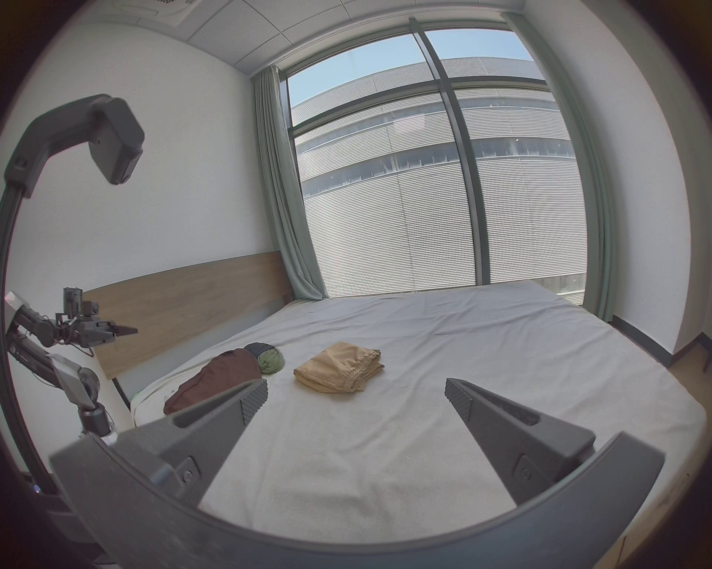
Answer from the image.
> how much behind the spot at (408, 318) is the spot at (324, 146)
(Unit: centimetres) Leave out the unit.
52.4
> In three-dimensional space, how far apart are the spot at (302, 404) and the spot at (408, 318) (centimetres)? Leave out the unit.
65.9
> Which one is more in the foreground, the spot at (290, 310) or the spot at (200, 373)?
spot at (200, 373)
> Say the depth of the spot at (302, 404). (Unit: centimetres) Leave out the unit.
48.9
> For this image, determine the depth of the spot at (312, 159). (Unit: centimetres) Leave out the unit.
153.8
